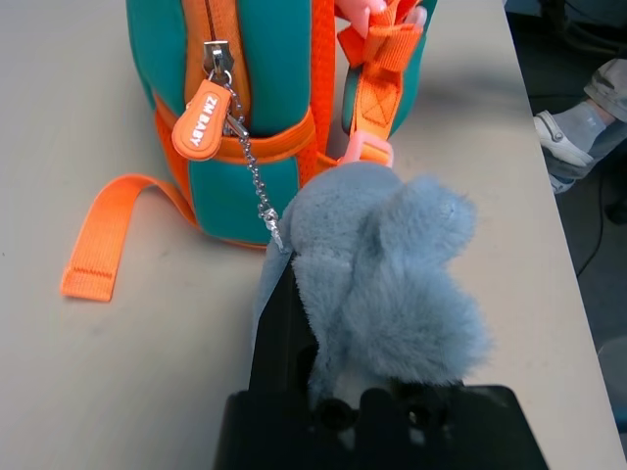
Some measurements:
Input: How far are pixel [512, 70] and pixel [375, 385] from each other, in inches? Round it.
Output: 16
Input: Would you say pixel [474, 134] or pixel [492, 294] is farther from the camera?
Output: pixel [474, 134]
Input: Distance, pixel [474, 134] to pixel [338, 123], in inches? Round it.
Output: 5
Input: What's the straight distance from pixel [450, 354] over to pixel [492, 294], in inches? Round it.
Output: 8
